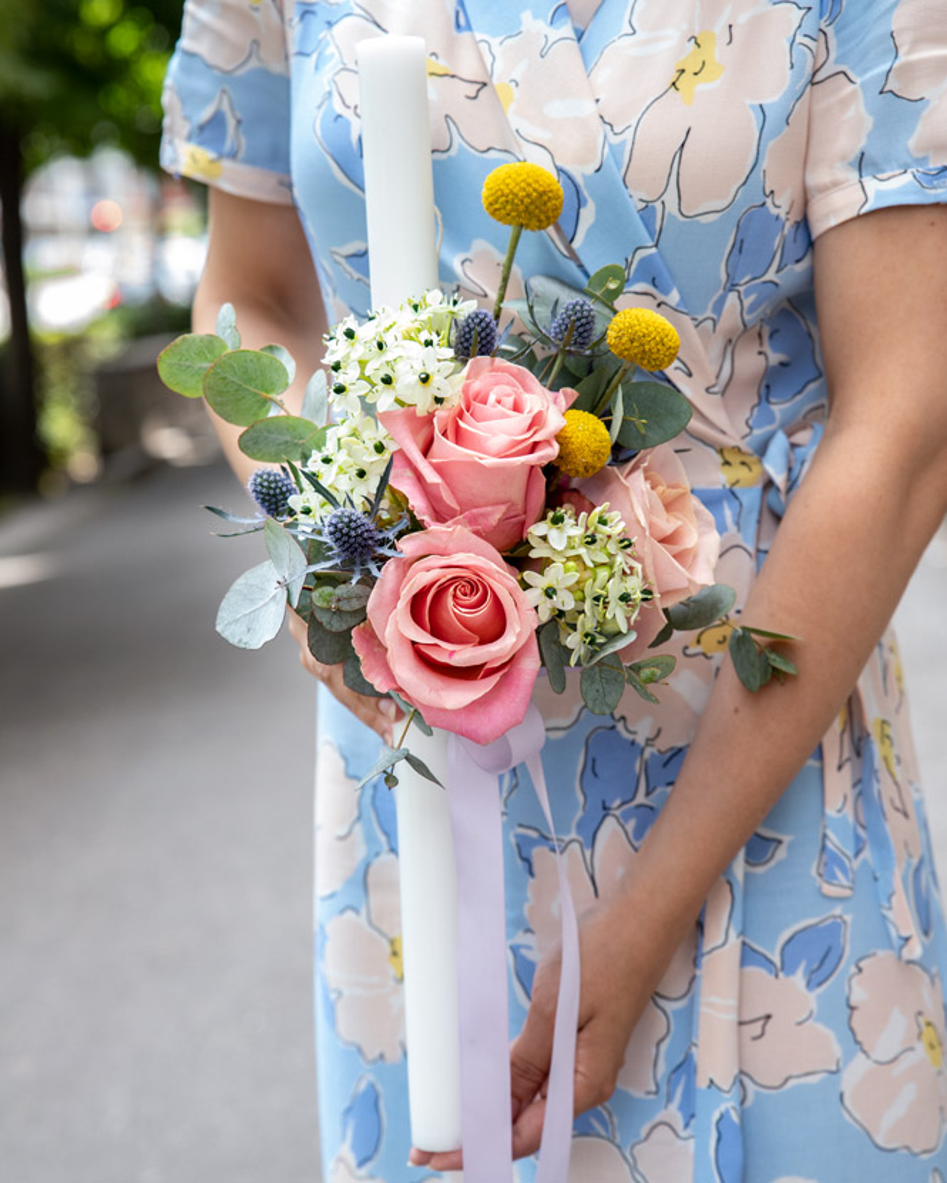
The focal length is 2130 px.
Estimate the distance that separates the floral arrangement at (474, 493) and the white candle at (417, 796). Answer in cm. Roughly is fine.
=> About 14 cm
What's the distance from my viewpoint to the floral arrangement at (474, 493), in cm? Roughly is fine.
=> About 81 cm
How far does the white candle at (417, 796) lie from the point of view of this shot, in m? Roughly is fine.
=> About 0.87 m
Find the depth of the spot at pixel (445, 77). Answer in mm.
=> About 938 mm
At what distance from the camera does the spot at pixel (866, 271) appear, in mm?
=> About 902 mm
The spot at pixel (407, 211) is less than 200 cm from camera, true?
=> Yes
